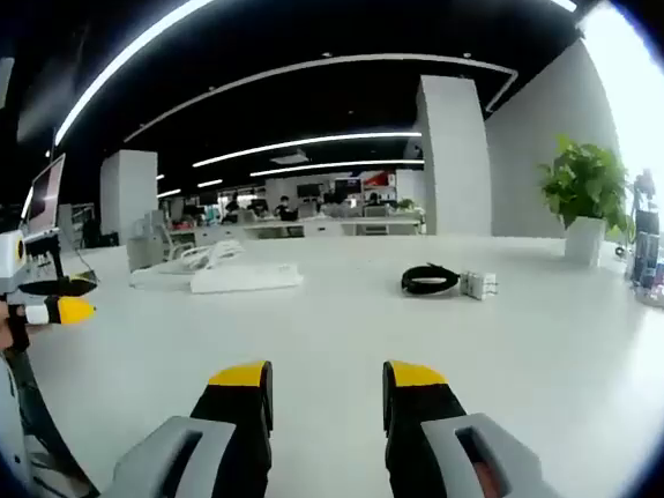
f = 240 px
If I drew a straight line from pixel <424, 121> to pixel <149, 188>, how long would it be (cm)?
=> about 489.7 centimetres
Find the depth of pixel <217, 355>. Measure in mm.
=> about 203 millimetres
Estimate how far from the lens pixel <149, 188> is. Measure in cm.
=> about 375.2 centimetres
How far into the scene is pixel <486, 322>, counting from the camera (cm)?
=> about 23.7 centimetres
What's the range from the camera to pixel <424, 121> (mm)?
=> about 2517 millimetres
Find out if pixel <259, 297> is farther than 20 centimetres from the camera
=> yes
